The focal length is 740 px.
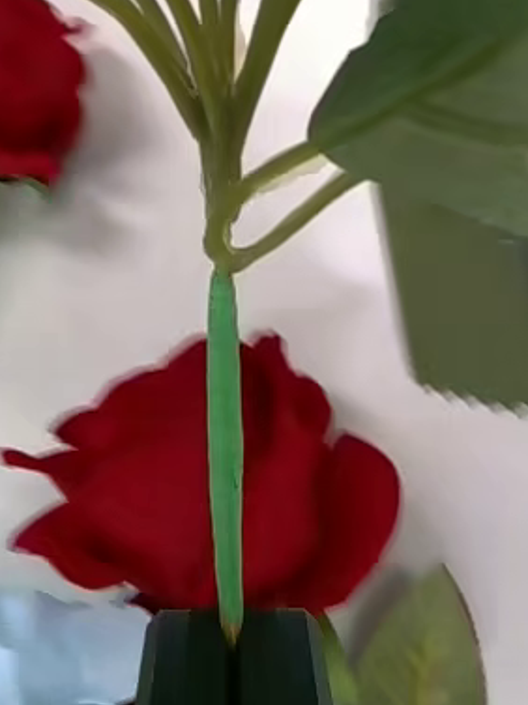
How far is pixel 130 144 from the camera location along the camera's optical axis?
256 millimetres

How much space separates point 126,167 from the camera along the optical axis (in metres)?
0.256

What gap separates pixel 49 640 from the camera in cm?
17.8

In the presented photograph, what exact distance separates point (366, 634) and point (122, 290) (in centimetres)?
13.0

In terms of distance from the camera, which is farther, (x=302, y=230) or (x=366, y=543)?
(x=302, y=230)

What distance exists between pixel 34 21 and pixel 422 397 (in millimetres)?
166

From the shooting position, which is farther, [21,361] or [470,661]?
[21,361]

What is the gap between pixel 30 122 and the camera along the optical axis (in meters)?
0.228

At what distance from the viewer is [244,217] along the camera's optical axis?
23.8cm

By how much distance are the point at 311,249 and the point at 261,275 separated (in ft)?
0.060

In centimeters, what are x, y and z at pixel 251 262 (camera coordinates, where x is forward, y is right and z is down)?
(23.2, -0.4, -2.9)

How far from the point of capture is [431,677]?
201 mm

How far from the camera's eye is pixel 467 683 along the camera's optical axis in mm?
201

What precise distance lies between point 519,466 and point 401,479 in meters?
0.031

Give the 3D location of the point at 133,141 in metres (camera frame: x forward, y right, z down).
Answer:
(0.256, -0.047, -0.076)

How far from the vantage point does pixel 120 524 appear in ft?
0.558

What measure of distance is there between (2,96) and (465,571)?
193mm

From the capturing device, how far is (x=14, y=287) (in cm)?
26.7

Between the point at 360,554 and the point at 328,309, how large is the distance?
75 mm

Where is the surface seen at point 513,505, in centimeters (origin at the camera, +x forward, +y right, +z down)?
(20.3, 6.5, 4.0)

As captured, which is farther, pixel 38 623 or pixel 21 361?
pixel 21 361
